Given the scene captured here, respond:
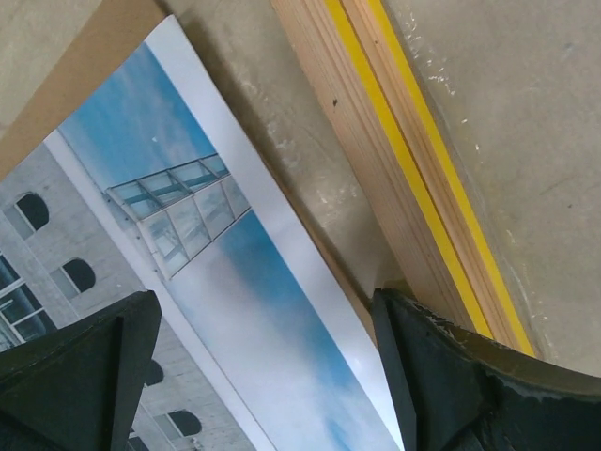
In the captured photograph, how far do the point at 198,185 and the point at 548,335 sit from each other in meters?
0.134

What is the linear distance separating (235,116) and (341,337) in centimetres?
9.3

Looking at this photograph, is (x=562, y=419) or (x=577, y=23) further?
(x=577, y=23)

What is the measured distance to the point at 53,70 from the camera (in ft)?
0.516

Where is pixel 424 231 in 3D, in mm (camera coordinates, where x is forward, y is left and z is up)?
(117, -36, -2)

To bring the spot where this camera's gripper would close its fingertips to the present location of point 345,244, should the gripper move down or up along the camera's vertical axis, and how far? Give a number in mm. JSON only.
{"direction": "up", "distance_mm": 19}

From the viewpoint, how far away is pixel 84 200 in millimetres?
175

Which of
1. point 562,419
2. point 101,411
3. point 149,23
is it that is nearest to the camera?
point 562,419

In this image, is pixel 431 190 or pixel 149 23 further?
pixel 149 23

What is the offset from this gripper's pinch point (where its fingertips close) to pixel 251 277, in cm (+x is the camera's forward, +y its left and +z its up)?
(1.4, 0.8, 0.6)

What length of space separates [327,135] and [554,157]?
0.067 m

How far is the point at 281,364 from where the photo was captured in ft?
0.577

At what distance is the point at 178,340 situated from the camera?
0.622 feet

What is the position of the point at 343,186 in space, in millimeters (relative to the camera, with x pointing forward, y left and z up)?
(139, -14, 13)

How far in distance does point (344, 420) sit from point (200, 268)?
92mm

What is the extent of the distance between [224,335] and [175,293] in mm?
29

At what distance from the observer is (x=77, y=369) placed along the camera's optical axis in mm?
89

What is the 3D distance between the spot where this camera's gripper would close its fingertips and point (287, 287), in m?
0.013

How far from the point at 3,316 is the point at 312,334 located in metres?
0.191

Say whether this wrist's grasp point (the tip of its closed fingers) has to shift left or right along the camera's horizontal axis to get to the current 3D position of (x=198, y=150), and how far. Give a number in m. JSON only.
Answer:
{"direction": "left", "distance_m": 0.025}

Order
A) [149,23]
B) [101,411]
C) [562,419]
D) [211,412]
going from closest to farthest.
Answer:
[562,419] < [101,411] < [149,23] < [211,412]

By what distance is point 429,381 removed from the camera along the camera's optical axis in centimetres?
10.3

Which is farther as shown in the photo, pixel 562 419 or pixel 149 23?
pixel 149 23

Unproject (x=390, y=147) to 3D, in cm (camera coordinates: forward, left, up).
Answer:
(11.2, -2.4, 2.2)

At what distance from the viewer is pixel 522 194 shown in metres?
0.124

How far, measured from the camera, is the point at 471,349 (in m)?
0.088

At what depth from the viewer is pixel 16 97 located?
168 mm
